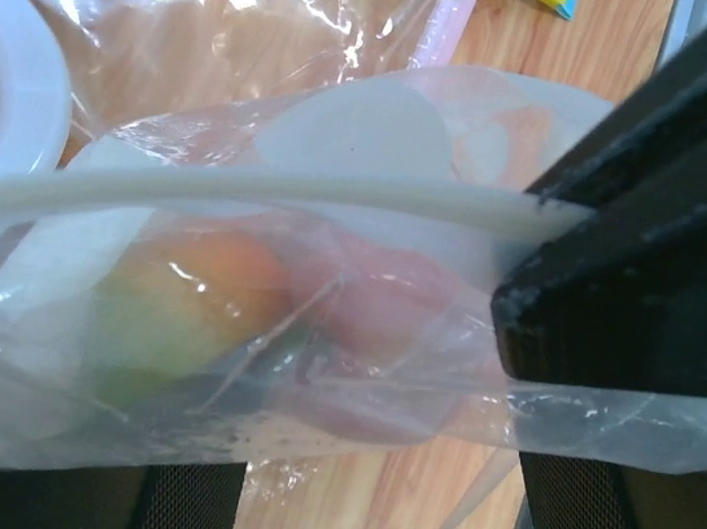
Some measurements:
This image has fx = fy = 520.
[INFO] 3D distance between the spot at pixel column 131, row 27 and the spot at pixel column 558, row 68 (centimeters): 21.0
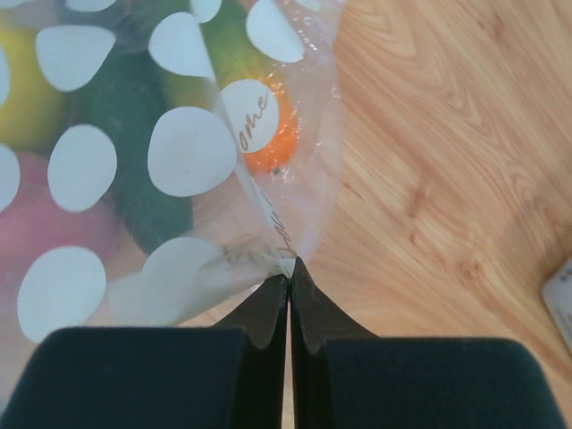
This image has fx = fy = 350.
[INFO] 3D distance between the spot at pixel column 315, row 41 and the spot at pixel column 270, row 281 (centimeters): 21.2
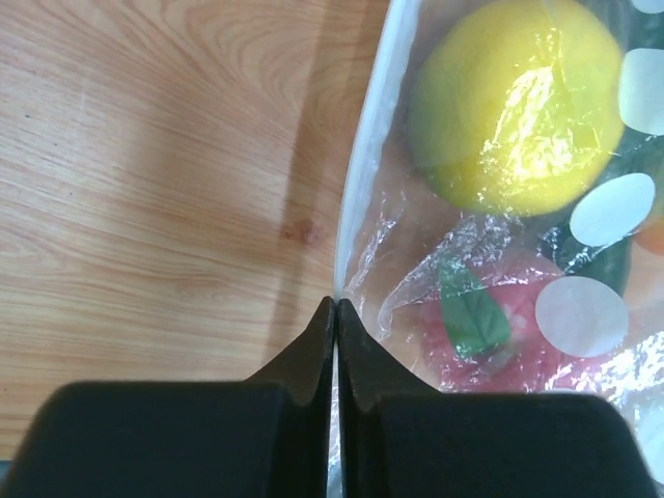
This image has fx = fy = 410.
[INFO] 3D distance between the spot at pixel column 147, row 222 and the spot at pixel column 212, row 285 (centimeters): 3.4
